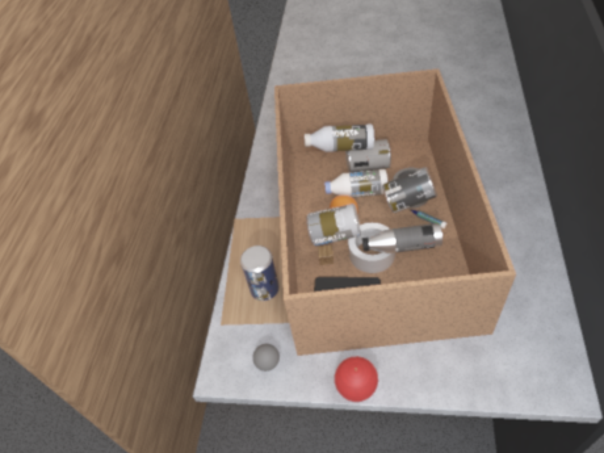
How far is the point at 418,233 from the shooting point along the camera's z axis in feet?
3.634

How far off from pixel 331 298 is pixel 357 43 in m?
1.119

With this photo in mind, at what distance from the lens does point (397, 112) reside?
135.1cm

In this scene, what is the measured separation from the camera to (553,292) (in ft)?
3.621

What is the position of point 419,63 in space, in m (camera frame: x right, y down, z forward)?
(0.370, -0.512, 1.651)

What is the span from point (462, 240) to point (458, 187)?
4.80 inches

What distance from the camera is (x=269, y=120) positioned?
154.4cm

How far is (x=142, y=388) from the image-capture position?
4.645 feet

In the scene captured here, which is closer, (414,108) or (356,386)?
(356,386)

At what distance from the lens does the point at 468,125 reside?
1.453 meters

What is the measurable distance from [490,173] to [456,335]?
1.587ft

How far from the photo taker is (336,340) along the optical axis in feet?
3.387

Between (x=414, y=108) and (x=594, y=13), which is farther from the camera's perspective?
(x=414, y=108)

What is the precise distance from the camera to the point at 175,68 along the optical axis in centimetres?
159.3

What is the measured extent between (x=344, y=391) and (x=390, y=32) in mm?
1276

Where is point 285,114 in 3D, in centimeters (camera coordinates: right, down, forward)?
(-4.0, -28.1, 133.9)
